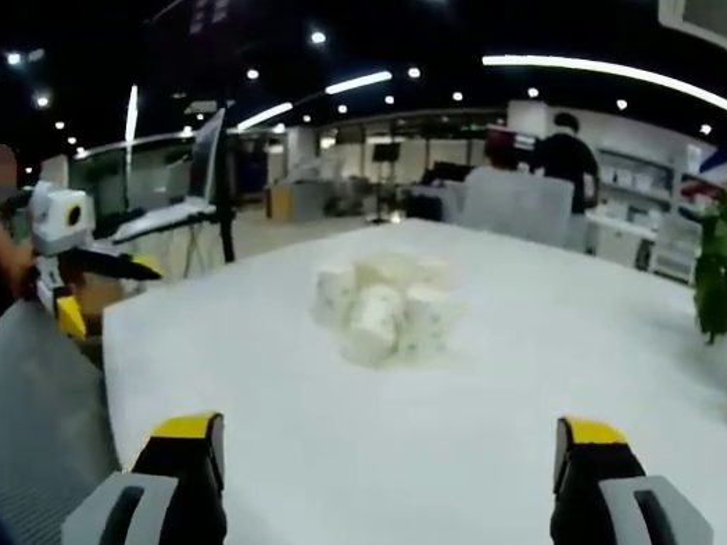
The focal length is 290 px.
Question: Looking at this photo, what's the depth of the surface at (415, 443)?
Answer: 221 millimeters

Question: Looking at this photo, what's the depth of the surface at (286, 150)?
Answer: 5678 millimeters

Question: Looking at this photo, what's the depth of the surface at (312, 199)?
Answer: 5577 millimeters

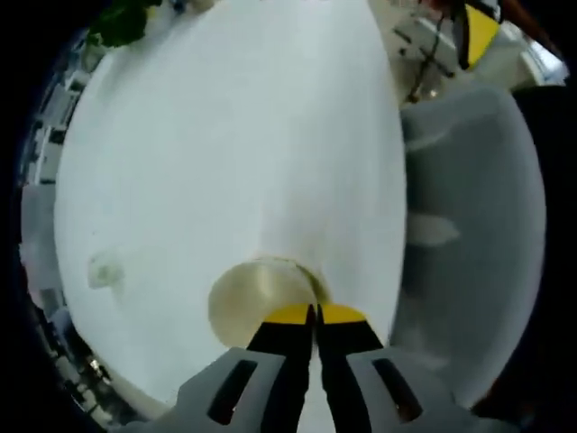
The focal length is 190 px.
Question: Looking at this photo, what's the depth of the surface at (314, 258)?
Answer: 215 millimeters

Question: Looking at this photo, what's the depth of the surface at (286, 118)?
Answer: 211 millimeters

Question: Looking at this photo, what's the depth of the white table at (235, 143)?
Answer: 211 millimeters

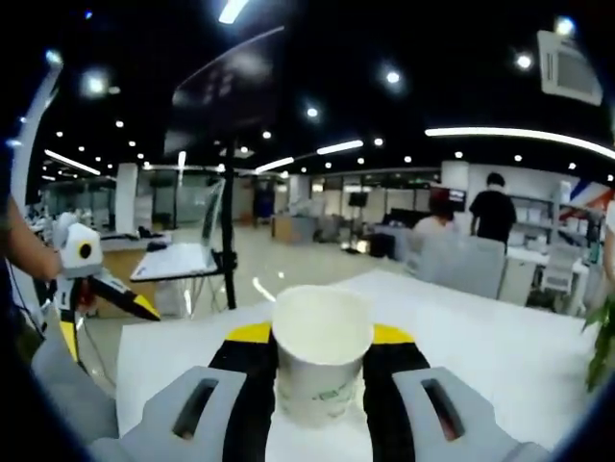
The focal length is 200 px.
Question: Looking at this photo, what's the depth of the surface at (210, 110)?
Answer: 482 millimeters

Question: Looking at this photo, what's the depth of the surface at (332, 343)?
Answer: 85 millimeters

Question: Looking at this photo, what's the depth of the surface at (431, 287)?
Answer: 848 millimeters

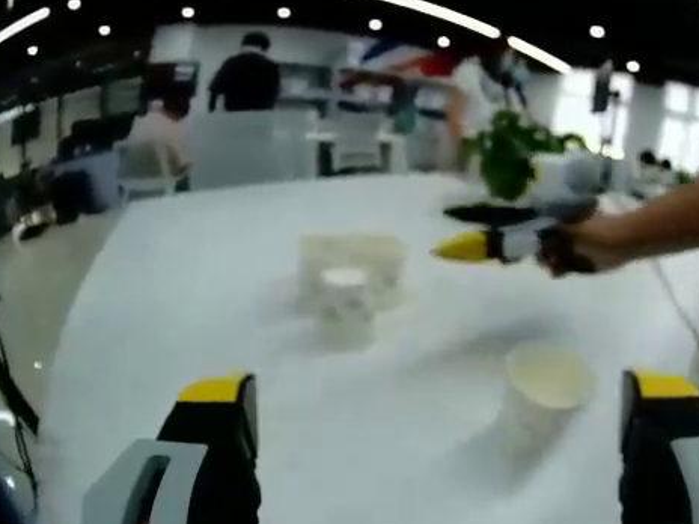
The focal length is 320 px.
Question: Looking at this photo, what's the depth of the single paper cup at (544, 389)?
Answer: 189 millimeters

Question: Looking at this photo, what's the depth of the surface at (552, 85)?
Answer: 4536 millimeters

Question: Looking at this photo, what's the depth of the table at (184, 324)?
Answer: 388 millimeters

